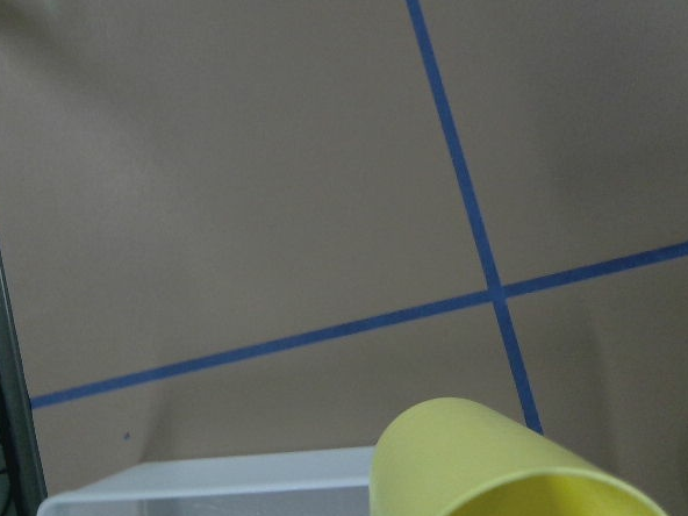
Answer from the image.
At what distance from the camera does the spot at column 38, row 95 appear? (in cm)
About 43.0 cm.
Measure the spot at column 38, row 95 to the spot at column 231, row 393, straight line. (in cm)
About 28.2 cm.
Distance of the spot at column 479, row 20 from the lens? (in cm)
About 39.1 cm.
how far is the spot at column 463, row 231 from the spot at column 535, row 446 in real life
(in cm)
About 24.2 cm.
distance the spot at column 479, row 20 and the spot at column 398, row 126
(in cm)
About 9.5 cm.
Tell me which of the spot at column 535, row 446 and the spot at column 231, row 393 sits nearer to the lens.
The spot at column 535, row 446.
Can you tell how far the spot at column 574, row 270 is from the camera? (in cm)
About 37.4 cm.
